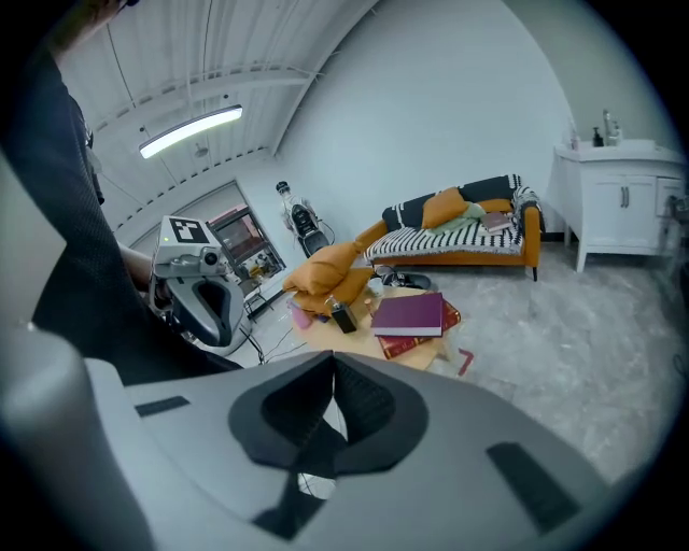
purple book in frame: Yes.
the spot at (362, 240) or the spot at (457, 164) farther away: The spot at (362, 240).
